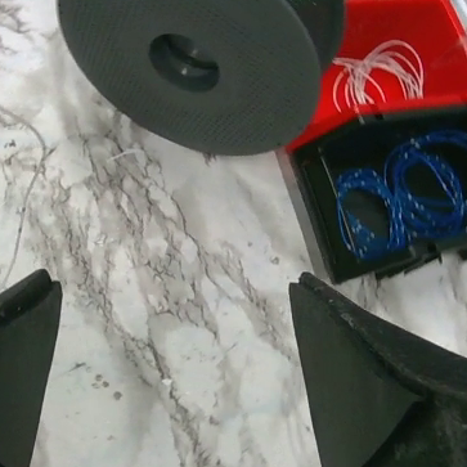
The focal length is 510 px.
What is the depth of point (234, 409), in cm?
37.7
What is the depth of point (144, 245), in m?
0.414
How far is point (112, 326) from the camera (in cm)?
38.6
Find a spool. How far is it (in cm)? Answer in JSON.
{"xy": [202, 14], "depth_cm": 31.3}
